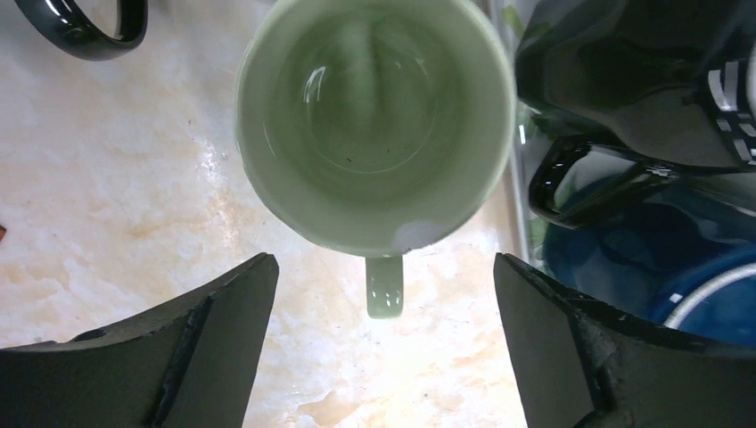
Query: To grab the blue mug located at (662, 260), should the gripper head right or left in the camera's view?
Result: right
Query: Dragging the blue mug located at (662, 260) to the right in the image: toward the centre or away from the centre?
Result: away from the centre
